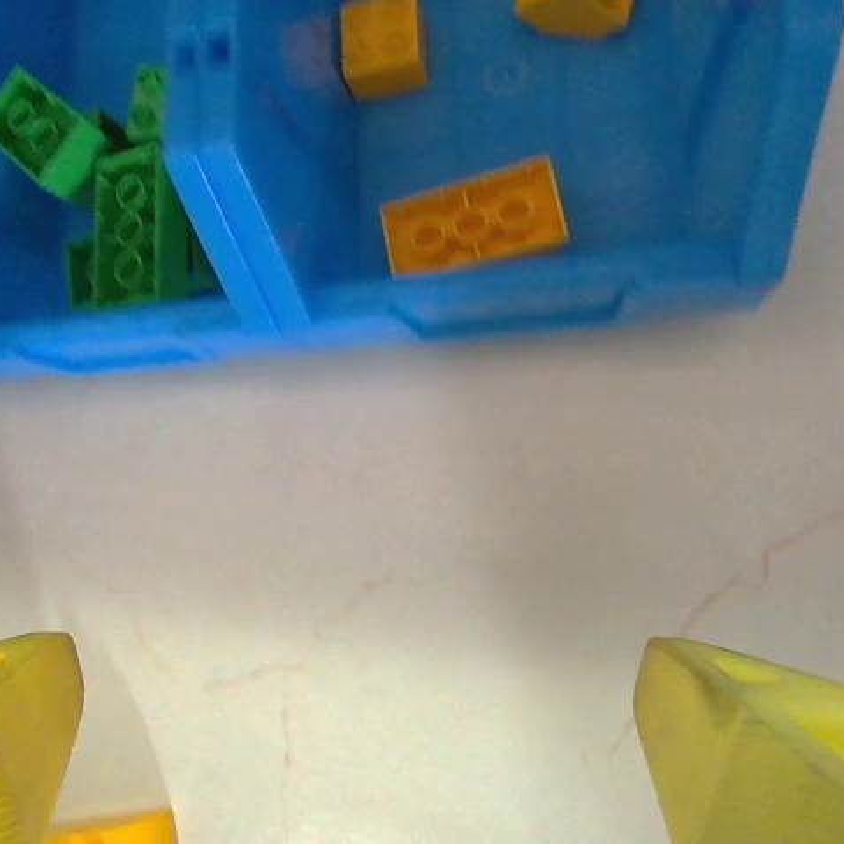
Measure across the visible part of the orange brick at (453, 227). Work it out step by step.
Actual size ≈ 6.4 cm
Opposite edges: (386, 246), (559, 200)
Apparent size = √((559 - 386)² + (246 - 200)²) = 179 px
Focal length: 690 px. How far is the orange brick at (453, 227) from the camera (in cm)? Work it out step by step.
Distance = focal length × actual size / apparent size = 690 × 6.4 / 179 = 24.7 cm
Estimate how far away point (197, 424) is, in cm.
30.5
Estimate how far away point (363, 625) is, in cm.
27.1
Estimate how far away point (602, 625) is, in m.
0.24
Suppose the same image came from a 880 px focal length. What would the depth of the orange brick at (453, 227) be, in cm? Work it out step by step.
Distance = focal length × actual size / apparent size = 880 × 6.4 / 179 = 31.5 cm
